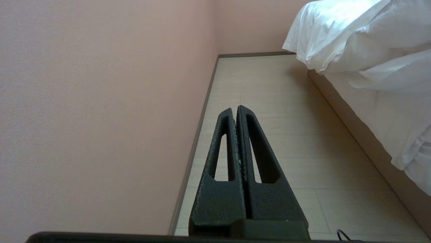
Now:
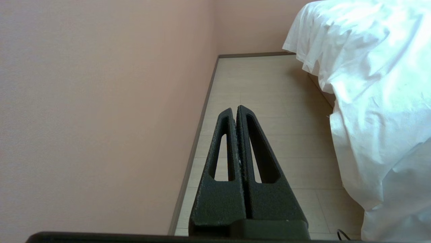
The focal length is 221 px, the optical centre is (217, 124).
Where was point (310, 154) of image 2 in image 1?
[311, 154]
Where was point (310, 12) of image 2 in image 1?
[310, 12]
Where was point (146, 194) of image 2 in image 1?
[146, 194]
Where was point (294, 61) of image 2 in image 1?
[295, 61]
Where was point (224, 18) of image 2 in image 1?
[224, 18]
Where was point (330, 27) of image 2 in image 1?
[329, 26]
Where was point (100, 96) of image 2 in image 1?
[99, 96]
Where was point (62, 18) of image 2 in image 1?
[61, 18]
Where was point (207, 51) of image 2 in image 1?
[207, 51]
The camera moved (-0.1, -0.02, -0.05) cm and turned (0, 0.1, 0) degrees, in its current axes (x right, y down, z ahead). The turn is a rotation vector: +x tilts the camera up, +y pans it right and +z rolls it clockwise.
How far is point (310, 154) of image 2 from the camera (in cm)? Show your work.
Match in image 1: (311, 154)
Lens distortion: small
With the camera's turn undone = (311, 154) rotated by (0, -0.1, 0) degrees = (311, 154)
Disparity in x = 311 - 310 = 1 px, too small to triangulate
Depth by eye ≈ 114.1 cm
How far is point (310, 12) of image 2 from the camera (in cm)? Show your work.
Match in image 1: (310, 12)
Lens distortion: small
With the camera's turn undone = (310, 12) rotated by (0, -0.1, 0) degrees = (310, 12)
Disparity in x = 310 - 310 = 0 px, too small to triangulate
Depth by eye ≈ 151.6 cm
